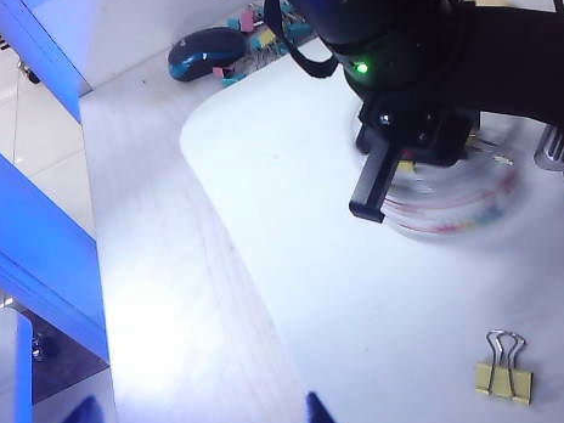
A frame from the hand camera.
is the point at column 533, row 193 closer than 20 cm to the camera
No.

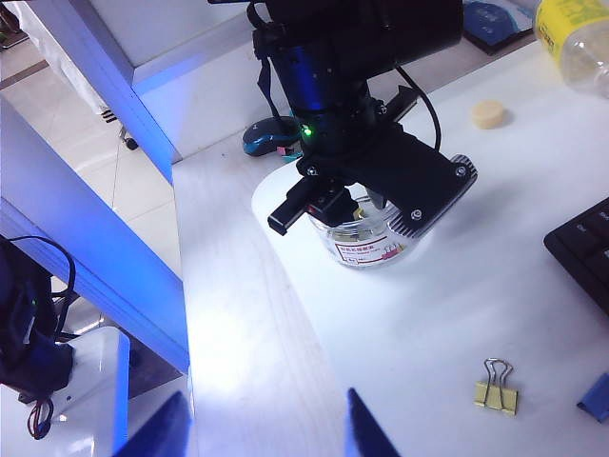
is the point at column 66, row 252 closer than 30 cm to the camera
No.

